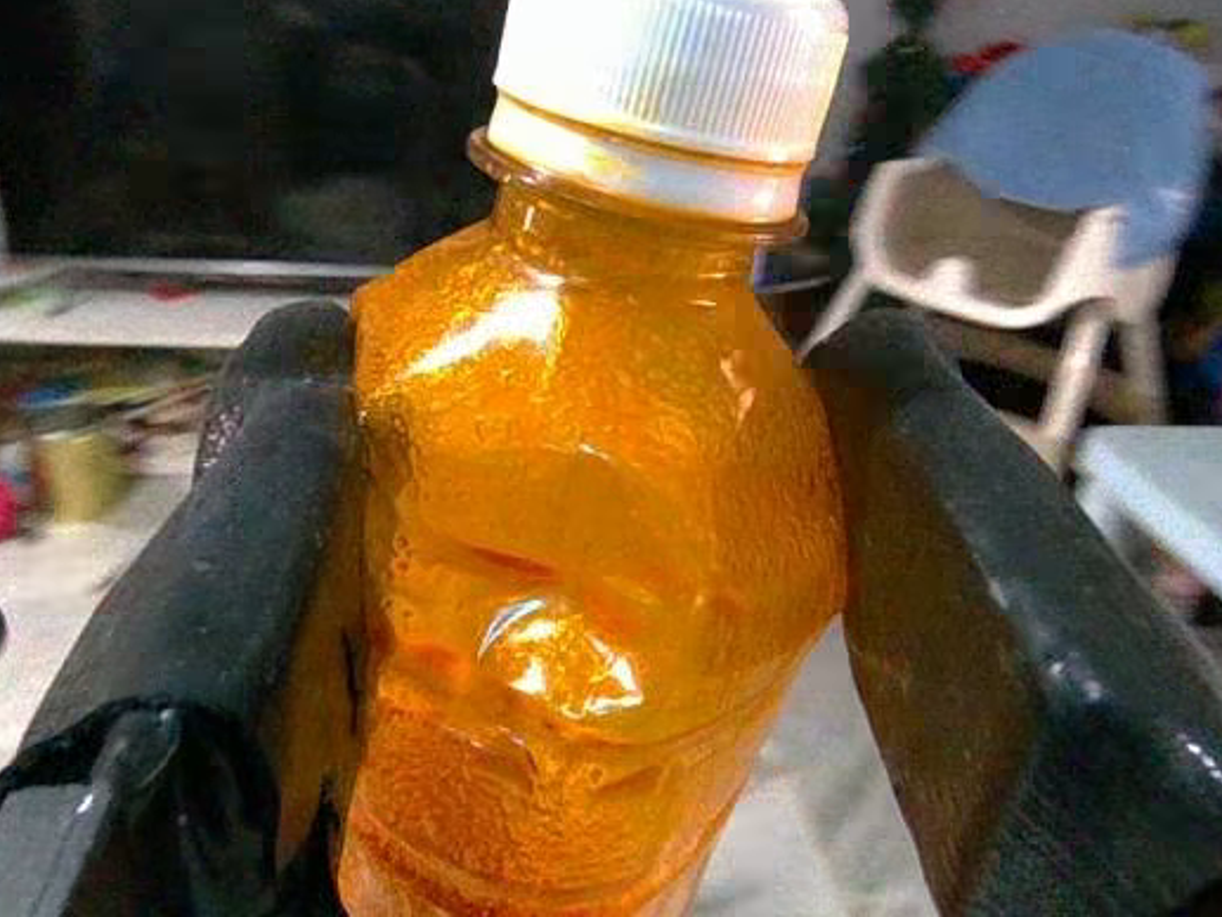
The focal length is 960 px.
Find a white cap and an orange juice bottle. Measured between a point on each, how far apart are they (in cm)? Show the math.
White cap: at (696, 55), depth ≈ 6.8 cm
Orange juice bottle: at (601, 514), depth ≈ 7.4 cm
Difference in the image plane ≈ 3.4 cm
Depth difference = 7.4 - 6.8 = 0.6 cm
Straight-line distance = sqrt(difference in the image plane^2 + depth difference^2) = sqrt(3.4^2 + 0.6^2) = 3.5 cm
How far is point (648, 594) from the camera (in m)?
0.075
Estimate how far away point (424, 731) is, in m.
0.083
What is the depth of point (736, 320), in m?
0.080
